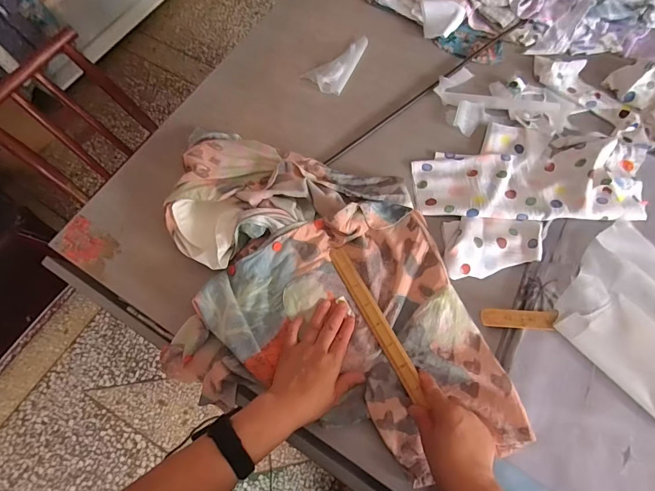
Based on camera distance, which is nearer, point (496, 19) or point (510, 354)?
point (510, 354)

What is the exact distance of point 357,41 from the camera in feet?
2.576

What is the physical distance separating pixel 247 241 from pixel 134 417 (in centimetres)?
105.0

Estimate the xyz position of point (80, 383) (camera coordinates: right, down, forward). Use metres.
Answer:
(-0.880, 0.491, 1.351)

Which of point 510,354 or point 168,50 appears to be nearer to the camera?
point 510,354

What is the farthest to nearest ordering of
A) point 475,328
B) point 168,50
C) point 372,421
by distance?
1. point 168,50
2. point 475,328
3. point 372,421

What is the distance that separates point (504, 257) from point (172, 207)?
532 millimetres

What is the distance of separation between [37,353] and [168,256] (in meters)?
1.173

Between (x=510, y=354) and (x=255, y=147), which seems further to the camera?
(x=255, y=147)

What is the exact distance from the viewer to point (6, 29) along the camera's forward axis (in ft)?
4.610

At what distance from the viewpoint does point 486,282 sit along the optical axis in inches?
23.81

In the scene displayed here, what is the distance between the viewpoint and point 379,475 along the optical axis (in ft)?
1.633

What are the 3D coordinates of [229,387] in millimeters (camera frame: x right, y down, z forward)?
(-142, 204, 546)

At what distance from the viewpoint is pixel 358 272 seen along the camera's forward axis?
0.589 m

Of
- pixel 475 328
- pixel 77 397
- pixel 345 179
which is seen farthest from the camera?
pixel 77 397

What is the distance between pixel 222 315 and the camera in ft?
1.783

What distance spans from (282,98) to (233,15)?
169.2 centimetres

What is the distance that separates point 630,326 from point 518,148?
0.331 metres

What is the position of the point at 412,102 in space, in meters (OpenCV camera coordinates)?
(0.162, -0.273, 0.728)

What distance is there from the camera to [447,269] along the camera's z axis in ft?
1.940

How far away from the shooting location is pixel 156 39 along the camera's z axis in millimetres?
2062

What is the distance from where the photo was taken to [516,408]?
1.624 feet

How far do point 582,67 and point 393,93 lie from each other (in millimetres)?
360
